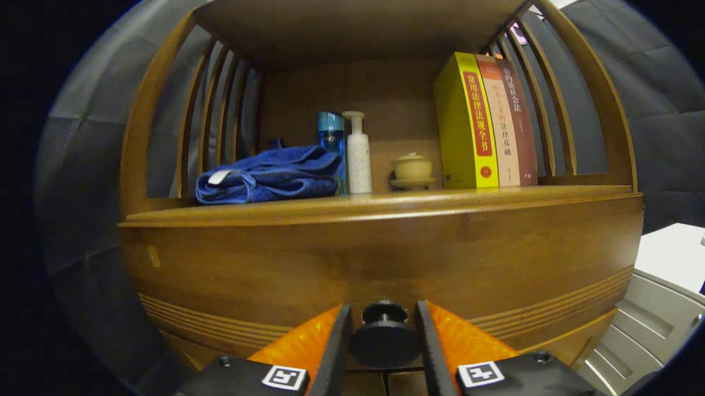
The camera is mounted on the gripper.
[request] the depth at the point at (489, 44)? I need it in mm. No need to be exact. Answer in JSON.
[reply] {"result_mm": 374}
[request] the depth at the blue towel @ (270, 175)? I need it in mm. No need to be exact. Answer in JSON.
[reply] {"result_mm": 262}
[request] the depth at the dark drawer knob @ (385, 338)? I need it in mm. No need to be exact. Answer in JSON.
[reply] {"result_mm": 108}
